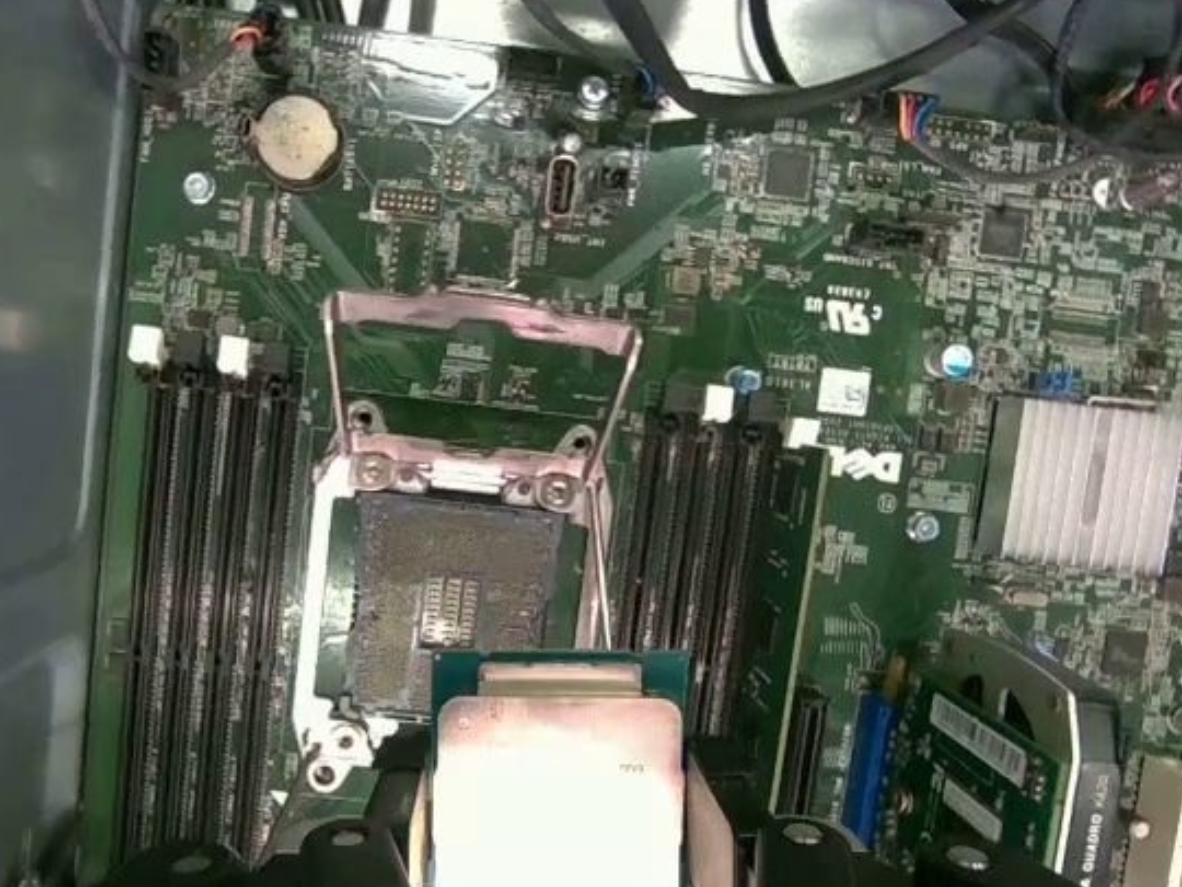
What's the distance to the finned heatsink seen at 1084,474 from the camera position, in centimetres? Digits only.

22.0

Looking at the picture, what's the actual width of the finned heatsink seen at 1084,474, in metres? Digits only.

0.048

